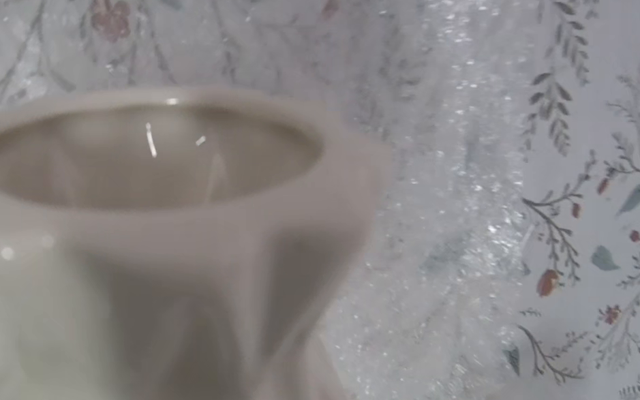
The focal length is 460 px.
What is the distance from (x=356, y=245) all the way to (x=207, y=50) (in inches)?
4.08

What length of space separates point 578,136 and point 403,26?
13.7cm

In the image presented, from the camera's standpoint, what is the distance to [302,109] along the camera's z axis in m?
0.209

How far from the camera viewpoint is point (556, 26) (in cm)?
29.6

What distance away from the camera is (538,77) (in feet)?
0.965

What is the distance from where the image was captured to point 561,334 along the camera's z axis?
34.1cm

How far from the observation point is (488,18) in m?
0.267

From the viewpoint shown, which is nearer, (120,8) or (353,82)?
(120,8)

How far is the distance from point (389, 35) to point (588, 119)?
0.146 m

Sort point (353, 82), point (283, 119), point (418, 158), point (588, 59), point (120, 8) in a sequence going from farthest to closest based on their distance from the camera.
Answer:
point (588, 59) → point (418, 158) → point (353, 82) → point (283, 119) → point (120, 8)

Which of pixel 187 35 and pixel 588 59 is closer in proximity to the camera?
pixel 187 35

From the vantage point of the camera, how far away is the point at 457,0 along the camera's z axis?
254mm

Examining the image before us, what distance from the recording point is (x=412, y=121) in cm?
24.7

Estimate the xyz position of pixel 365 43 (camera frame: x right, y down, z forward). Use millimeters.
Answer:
(15, -62, 226)

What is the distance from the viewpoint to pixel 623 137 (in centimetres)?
34.4

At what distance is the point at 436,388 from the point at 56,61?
0.252 m

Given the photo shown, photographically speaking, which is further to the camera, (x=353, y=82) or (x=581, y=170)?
(x=581, y=170)

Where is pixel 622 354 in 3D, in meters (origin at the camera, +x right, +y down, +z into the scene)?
(0.192, 0.102, 0.382)

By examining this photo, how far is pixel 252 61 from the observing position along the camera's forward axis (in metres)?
0.194

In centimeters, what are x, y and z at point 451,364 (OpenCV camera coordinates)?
(6.9, 8.9, 28.7)

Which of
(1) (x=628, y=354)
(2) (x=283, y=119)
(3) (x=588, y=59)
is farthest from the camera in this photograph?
(1) (x=628, y=354)

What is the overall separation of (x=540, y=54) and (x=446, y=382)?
0.168 metres

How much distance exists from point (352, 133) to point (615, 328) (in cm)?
25.2
